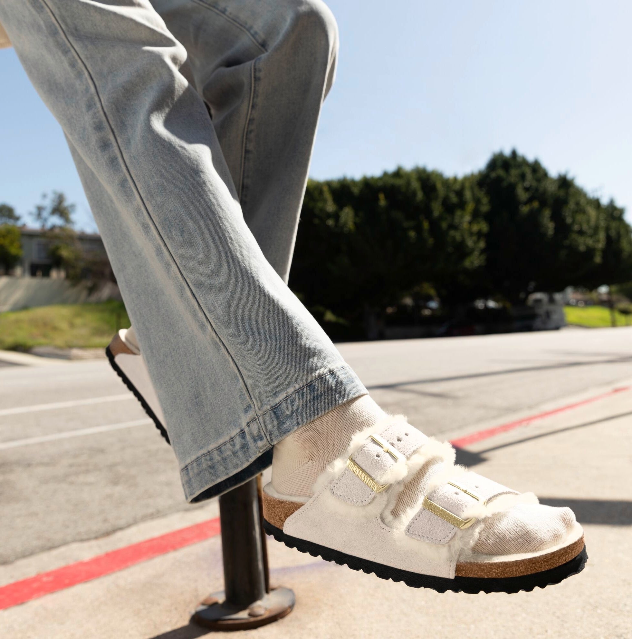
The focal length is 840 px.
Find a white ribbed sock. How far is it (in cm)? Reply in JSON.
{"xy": [366, 413], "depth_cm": 66.4}
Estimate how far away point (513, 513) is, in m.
0.65
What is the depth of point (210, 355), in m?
0.68
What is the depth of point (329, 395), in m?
0.64
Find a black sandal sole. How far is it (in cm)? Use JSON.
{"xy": [435, 581], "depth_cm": 62.6}
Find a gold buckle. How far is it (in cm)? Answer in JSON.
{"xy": [450, 514], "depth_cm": 63.5}
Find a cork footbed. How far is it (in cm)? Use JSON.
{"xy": [462, 570], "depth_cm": 62.3}
